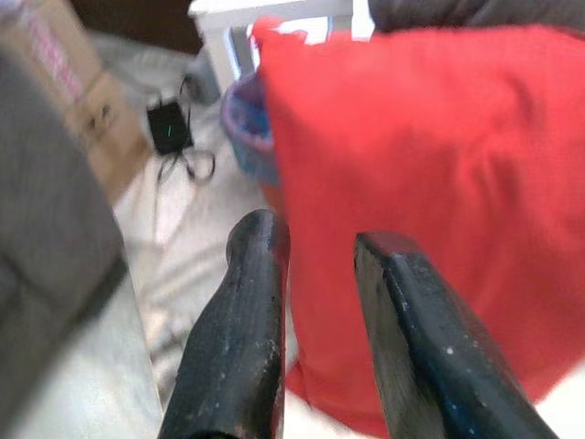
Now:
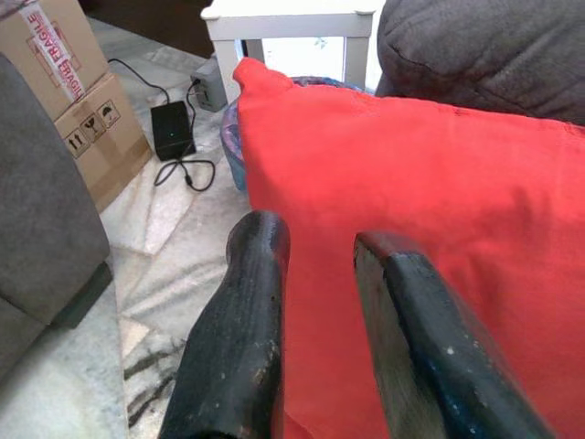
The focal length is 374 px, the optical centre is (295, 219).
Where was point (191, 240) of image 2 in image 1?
[200, 228]
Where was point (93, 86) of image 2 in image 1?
[91, 87]
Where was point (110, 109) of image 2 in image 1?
[108, 108]
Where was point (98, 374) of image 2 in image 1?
[125, 359]
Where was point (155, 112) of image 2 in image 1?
[151, 110]
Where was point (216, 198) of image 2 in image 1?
[219, 186]
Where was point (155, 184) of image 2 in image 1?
[159, 178]
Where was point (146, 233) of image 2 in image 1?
[155, 225]
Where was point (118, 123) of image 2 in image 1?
[117, 121]
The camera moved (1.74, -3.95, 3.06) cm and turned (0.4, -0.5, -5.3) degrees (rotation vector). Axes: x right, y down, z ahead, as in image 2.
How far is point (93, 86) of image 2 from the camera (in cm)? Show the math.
Same point in image 1: (91, 87)
Lens distortion: small
Corrected for the turn = (91, 87) rotated by (-0.4, 0.5, 5.3) degrees = (109, 73)
Disparity in x = 109 − 93 = 16 px
Pixels from centre = 109 − 295 = -186 px
Depth = (focal length × move right − pixels from centre × move ahead) / disparity = (374 × 1.74 − (-186) × 3.06) / 16 = (650.76 − (-569.16)) / 16 = 1219.92 / 16 = 76.2 cm
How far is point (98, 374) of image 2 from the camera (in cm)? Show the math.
Same point in image 1: (125, 359)
Lens distortion: small
Corrected for the turn = (125, 359) rotated by (-0.4, 0.5, 5.3) degrees = (116, 345)
Disparity in y = 345 − 374 = -29 px
Pixels from centre = 345 − 219 = 126 px
Depth = (focal length × move down − pixels from centre × move ahead) / disparity = (374 × (-3.95) − 126 × 3.06) / (-29) = (-1477.3 − 385.56) / (-29) = -1862.86 / (-29) = 64.2 cm
